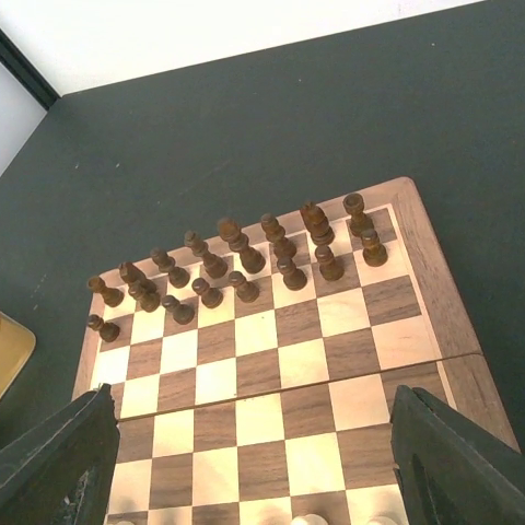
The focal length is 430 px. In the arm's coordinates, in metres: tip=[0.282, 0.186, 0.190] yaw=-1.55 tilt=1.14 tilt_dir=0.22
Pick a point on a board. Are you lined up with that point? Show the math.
Board: at (252, 407)
Where the gripper would land, going straight down: (377, 506)
Offset right in the picture ≈ -0.067 m
Offset up in the picture ≈ 0.057 m
Picture right, in the arm's axes = (cos(yaw), sin(yaw)) = (cos(-1.55), sin(-1.55)) = (0.021, -1.000)
Picture up, in the arm's axes = (-sin(yaw), cos(yaw)) = (1.000, 0.021)
Move = offset right * picture right + offset up * picture up = -0.067 * (0.021, -1.000) + 0.057 * (1.000, 0.021) = (0.056, 0.068) m
Target = tip + move = (0.282, 0.186) + (0.056, 0.068) = (0.338, 0.254) m
Distance to move = sqrt(0.056^2 + 0.068^2) = 0.088 m
Lined up (within 0.02 m)? 0.088 >= 0.02, so no
